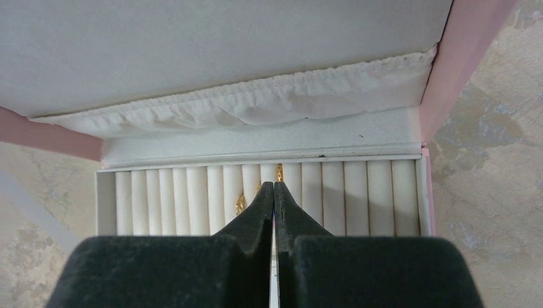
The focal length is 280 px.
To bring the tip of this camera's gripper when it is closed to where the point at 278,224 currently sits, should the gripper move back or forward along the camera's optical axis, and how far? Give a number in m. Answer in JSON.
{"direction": "back", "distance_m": 0.061}

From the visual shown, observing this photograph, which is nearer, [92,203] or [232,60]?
[232,60]

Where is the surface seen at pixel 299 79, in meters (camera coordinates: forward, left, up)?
(0.112, -0.009, 0.032)

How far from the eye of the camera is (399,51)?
0.10 meters

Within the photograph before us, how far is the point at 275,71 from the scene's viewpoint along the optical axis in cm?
11.1

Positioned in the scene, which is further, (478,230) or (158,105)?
(478,230)

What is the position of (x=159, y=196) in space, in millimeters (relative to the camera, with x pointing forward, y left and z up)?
(210, 89, -29)

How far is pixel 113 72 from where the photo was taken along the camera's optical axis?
11.5 cm

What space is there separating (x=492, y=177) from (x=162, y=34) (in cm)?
22.3

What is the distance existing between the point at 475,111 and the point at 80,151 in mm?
285

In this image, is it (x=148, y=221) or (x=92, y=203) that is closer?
(x=148, y=221)

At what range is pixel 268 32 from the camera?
89mm

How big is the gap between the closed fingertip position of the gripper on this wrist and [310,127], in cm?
3.9

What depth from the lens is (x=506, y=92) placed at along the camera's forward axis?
0.631 ft

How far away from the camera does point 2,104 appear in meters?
0.15

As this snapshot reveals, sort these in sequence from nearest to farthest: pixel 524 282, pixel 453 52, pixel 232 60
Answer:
pixel 453 52, pixel 232 60, pixel 524 282

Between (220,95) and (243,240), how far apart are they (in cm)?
7.5

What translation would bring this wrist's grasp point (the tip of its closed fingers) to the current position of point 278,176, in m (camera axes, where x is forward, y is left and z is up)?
(0.028, -0.003, 0.004)

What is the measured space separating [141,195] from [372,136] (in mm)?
174

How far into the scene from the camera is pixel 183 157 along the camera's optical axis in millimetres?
188

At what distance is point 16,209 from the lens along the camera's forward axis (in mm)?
378

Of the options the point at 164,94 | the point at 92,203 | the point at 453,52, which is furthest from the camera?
the point at 92,203

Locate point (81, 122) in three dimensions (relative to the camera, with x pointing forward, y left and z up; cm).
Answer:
(16.4, 11.7, 2.2)

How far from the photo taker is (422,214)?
0.473ft

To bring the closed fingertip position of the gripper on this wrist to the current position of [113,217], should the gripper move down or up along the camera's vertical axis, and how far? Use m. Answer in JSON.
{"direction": "down", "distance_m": 0.031}

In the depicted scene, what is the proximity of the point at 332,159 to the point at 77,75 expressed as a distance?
0.13m

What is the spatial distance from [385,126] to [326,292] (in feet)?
0.42
